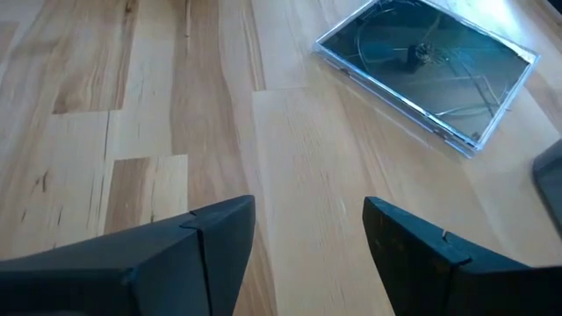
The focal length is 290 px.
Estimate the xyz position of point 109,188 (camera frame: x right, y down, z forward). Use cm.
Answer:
(-10.1, 1.7, 16.3)

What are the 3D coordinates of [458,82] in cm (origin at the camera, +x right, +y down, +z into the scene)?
(13.6, -6.0, 22.2)

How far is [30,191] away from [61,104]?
0.204 feet

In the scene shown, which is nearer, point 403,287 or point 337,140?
point 403,287

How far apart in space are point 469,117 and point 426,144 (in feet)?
0.150

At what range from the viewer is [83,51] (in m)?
0.213

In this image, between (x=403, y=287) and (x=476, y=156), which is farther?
(x=476, y=156)

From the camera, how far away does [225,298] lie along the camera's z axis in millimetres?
72

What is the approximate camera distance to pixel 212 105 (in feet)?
0.643

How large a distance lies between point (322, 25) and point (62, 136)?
0.694 feet

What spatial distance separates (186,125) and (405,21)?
21.2 centimetres

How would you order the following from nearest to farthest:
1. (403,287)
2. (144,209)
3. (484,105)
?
(403,287) < (144,209) < (484,105)

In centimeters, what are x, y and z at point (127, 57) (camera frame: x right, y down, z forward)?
(-11.9, -7.6, 21.3)

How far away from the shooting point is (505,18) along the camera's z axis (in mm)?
270

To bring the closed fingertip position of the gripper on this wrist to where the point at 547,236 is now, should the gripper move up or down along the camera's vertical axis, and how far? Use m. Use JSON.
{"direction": "down", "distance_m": 0.027}

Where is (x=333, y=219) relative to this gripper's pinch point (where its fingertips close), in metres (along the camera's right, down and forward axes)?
(0.017, 0.016, 0.053)

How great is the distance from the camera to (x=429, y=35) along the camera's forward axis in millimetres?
248

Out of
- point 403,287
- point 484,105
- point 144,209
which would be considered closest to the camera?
point 403,287

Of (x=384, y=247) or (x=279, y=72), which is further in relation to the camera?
(x=279, y=72)

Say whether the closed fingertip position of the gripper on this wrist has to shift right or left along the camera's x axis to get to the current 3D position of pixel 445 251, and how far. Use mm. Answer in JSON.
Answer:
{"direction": "right", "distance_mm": 25}

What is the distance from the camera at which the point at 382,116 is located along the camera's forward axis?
20.2cm

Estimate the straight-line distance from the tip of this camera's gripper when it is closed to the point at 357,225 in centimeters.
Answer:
6.4

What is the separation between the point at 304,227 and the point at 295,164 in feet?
0.131

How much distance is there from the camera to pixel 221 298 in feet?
0.228

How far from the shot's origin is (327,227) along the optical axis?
0.160m

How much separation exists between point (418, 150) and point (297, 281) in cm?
11.6

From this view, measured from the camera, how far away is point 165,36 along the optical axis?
0.226m
